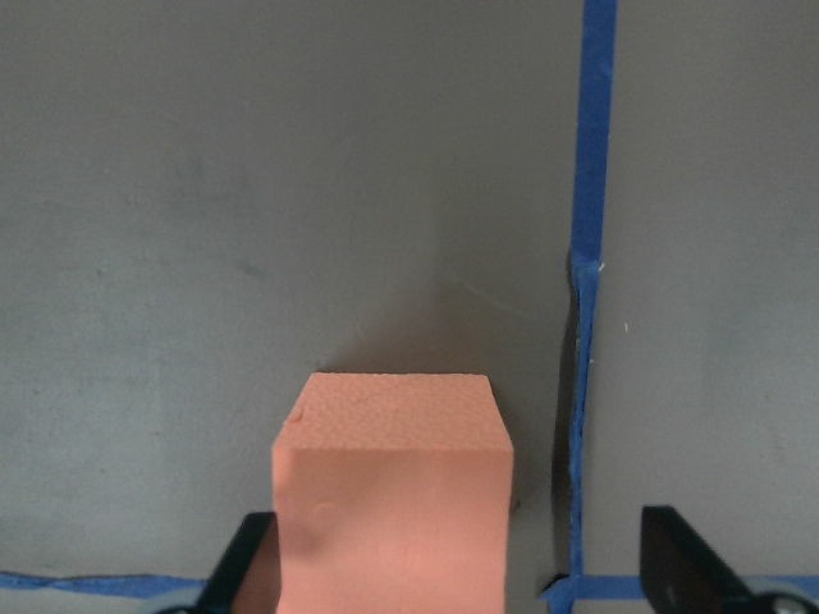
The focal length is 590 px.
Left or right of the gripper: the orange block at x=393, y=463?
left
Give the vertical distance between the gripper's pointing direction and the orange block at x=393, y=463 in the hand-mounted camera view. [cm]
up by 2.3
